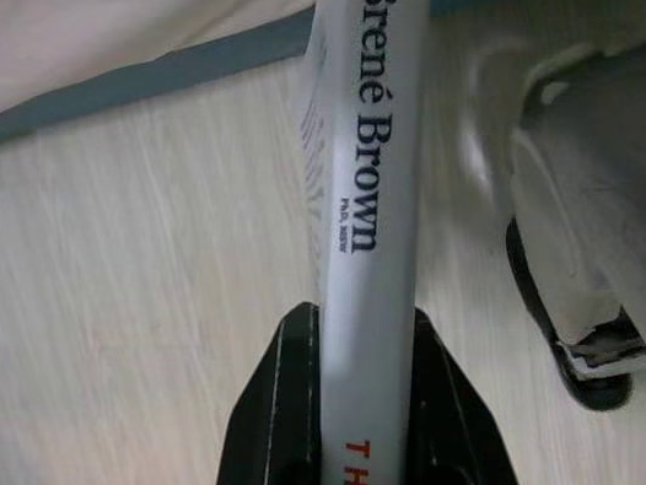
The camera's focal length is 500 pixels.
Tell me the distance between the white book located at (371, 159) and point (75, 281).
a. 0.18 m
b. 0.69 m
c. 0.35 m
b.
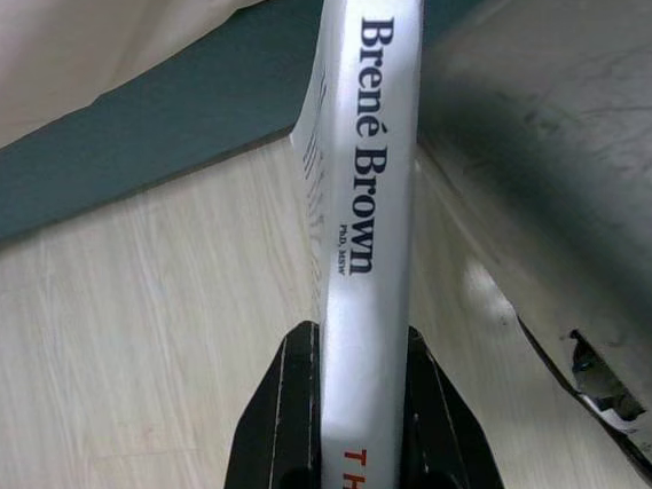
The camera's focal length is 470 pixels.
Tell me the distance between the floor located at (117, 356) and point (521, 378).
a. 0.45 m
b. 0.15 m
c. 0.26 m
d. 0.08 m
a.
